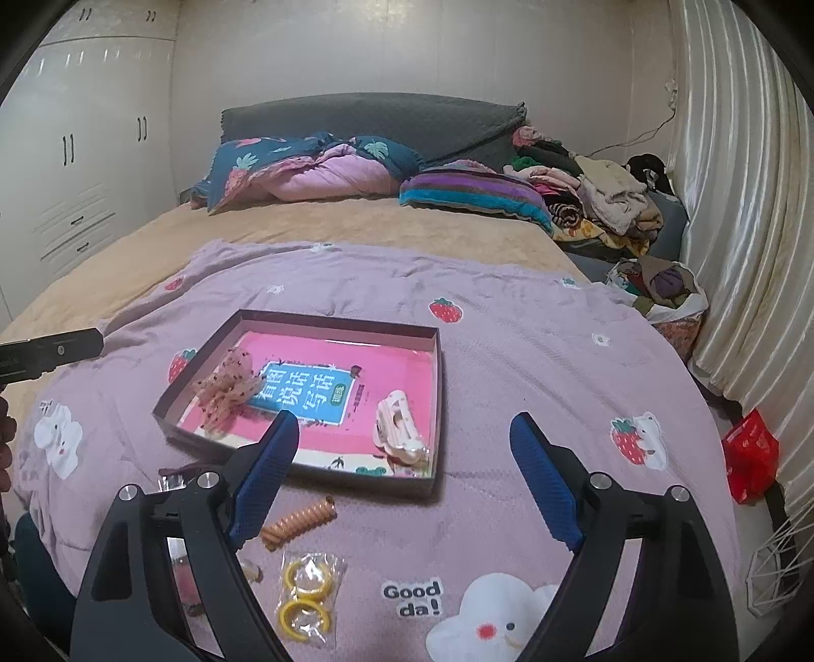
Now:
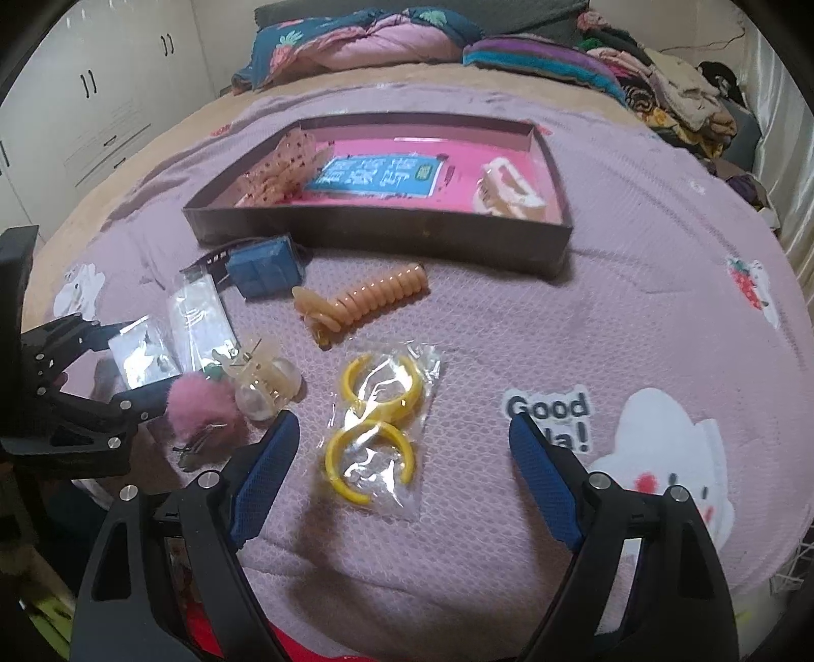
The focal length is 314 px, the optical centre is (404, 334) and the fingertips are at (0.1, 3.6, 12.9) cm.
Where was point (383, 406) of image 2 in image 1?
[309, 593]
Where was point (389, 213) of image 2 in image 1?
[307, 468]
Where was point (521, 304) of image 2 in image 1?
[399, 524]
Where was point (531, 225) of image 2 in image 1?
[406, 479]
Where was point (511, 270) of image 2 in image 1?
[394, 496]
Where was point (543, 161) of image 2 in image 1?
[436, 379]
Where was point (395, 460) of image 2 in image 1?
[319, 618]
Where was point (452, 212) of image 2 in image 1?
[351, 472]
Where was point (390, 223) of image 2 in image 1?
[308, 473]
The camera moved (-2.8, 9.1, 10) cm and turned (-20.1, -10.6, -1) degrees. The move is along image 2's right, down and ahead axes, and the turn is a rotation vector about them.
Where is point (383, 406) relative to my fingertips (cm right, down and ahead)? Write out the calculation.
Same point in image 1: (309, 593)
Lens distortion: too large to triangulate
Estimated depth ≈ 13.5 cm
Right of the camera = (x − centre x) × depth ÷ focal length = (383 − 404) × 13.5 ÷ 314 = -0.9 cm
Down from the camera = (y − centre y) × depth ÷ focal length = (406 − 334) × 13.5 ÷ 314 = 3.1 cm
Offset = (right, down, depth) − fingertips = (-0.9, 3.1, 13.5) − (0.1, 3.6, 12.9) = (-1.0, -0.5, 0.6) cm
Would closing now pinch that exact spot? maybe
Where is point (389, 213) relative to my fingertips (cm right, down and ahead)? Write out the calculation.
Same point in image 1: (307, 468)
Lens distortion: too large to triangulate
Estimated depth ≈ 17.3 cm
Right of the camera ≈ -0.9 cm
Down from the camera ≈ -7.1 cm
Offset = (right, down, depth) − fingertips = (-0.9, -7.1, 17.3) − (0.1, 3.6, 12.9) = (-1.0, -10.7, 4.4) cm
Would closing now pinch that exact spot? no
